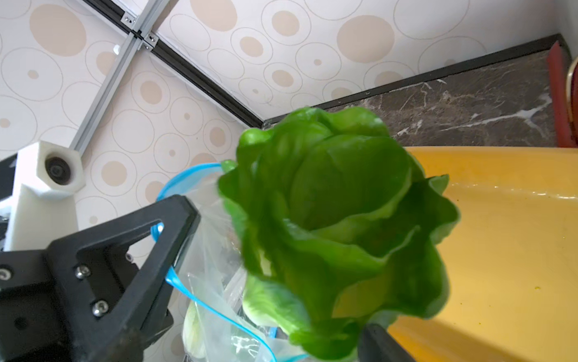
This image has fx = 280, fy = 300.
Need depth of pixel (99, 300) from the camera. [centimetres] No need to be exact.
The camera is 13 cm from pixel (99, 300).
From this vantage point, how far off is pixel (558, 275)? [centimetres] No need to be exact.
Roughly 34 cm from the viewpoint.
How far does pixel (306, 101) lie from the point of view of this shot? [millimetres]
Depth: 775 mm.
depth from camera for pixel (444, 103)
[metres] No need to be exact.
Its depth is about 0.51 m.
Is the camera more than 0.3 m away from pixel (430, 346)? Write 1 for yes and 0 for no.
1
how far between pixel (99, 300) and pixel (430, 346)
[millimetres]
About 392 mm apart.
